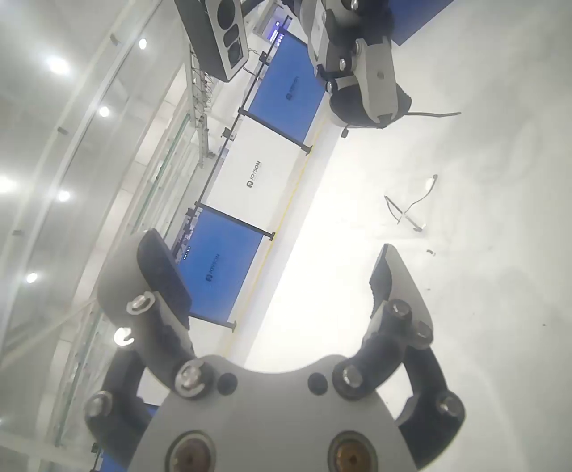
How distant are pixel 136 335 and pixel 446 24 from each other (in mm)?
646

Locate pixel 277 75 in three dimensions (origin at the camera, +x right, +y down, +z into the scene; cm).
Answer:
(-0.2, -237.4, 308.4)

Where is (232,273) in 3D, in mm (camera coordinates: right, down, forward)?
(-664, 548, 3154)

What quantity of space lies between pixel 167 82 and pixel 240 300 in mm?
4964

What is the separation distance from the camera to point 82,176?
3.826 m

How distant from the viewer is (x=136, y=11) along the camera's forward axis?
320.4 centimetres

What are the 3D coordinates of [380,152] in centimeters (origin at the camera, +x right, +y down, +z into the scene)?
(20.0, -16.3, 41.0)

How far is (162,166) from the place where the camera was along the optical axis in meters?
5.082

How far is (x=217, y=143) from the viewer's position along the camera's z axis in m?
5.324

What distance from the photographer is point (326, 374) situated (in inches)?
2.36

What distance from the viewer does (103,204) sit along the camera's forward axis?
452.6 centimetres

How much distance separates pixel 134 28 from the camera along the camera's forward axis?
330.7 centimetres

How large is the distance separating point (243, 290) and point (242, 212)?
3.890 feet

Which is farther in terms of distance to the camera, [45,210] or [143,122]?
[143,122]

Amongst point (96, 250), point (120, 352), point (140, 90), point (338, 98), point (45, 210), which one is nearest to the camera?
point (120, 352)

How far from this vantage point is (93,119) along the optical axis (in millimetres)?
3564

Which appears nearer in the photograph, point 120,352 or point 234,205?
point 120,352

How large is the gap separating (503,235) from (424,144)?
0.191 metres

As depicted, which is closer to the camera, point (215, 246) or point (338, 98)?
point (338, 98)

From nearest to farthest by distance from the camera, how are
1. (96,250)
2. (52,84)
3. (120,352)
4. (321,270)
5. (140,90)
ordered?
(120,352), (321,270), (52,84), (140,90), (96,250)

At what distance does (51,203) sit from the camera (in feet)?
10.725

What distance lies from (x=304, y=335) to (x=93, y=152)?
521.3 centimetres

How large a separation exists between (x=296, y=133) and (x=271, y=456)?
3621 millimetres
